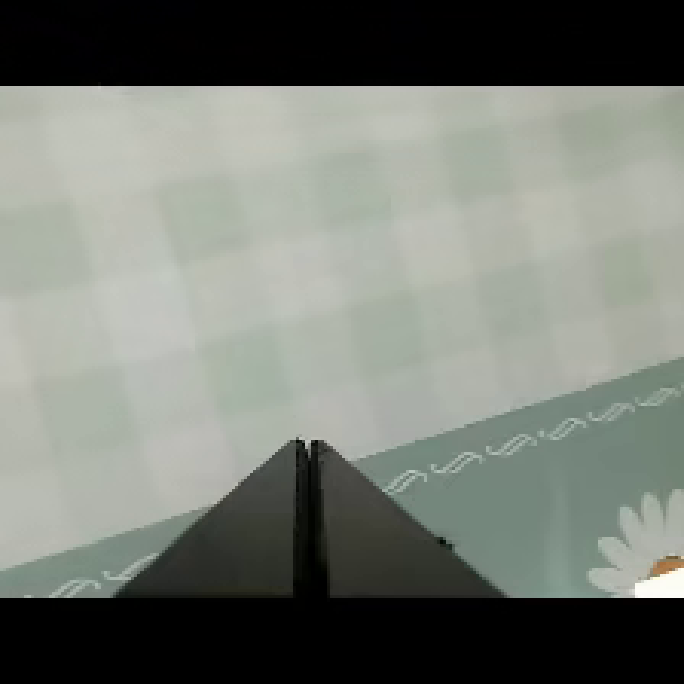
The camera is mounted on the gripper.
Query: Tell me if pixel [44, 422] is beyond 60 cm from the camera.
Result: no
Query: Pixel [44, 422] and pixel [306, 111]: distance? [cm]
Result: 19.9 cm
Query: I need to know which of pixel [59, 212] and pixel [645, 114] is farther from the camera.
Result: pixel [645, 114]
Query: the depth at pixel [364, 316]? [cm]
Result: 38.2 cm
Query: Pixel [306, 111] or pixel [615, 511], which one's closer?
Result: pixel [306, 111]
Query: Tell me how far into the scene pixel [392, 111] sits, measured from the camera. [cm]
Result: 38.7 cm
Query: how far is it pixel [645, 114] to pixel [59, 212]
[cm]
Result: 33.9 cm
